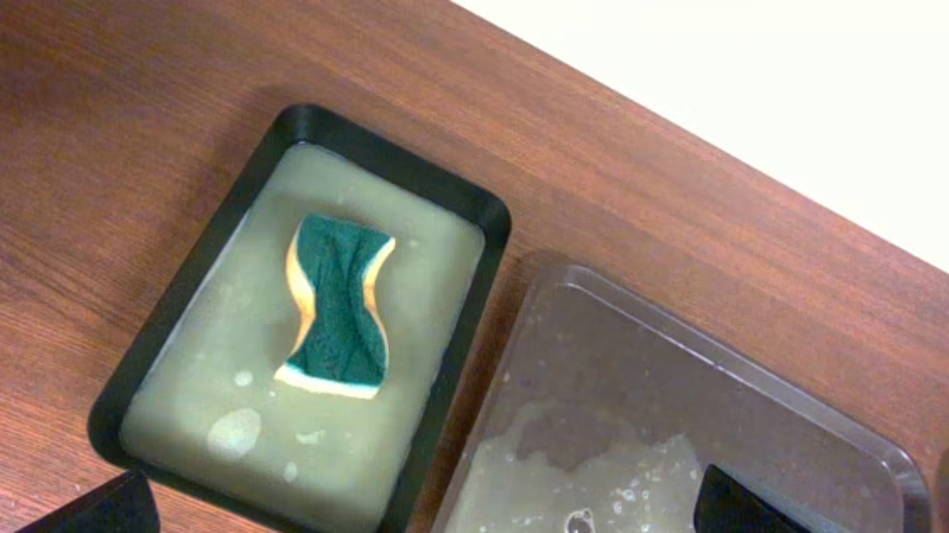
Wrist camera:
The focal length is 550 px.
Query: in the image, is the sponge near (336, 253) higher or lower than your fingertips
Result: higher
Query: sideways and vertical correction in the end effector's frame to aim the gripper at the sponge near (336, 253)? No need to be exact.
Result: left: 6 centimeters and down: 6 centimeters
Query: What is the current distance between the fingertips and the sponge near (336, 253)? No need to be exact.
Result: 29 centimeters
